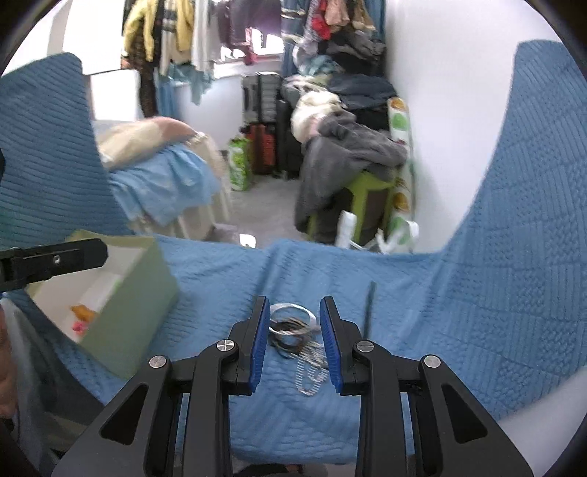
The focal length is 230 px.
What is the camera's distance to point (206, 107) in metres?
1.904

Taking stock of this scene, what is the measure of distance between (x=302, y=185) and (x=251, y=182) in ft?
2.604

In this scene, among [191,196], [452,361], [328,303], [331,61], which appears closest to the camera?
[328,303]

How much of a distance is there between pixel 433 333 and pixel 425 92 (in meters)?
0.833

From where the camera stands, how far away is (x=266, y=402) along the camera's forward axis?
204 millimetres

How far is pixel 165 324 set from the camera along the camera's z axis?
277 millimetres

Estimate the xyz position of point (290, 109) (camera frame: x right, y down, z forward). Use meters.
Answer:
(-0.004, -0.915, 1.329)

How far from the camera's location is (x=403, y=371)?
0.064 metres

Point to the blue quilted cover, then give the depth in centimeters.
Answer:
(459, 312), 27.2 centimeters

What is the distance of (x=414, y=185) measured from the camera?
0.778 meters

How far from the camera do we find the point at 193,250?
0.408 metres

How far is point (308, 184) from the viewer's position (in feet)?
2.778

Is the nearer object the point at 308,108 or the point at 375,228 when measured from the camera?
the point at 375,228

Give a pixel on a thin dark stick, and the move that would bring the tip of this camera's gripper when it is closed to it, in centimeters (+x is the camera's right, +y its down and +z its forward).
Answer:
[369,310], offset (11.4, 6.1, 18.1)

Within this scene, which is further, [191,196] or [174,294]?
[191,196]

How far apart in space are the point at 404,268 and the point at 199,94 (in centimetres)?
185.2

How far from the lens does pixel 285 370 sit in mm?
237

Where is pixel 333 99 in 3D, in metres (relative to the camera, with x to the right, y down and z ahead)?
(0.216, -0.739, 0.964)

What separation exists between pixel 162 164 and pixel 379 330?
681 mm

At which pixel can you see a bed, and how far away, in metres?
(161, 176), 0.554 metres
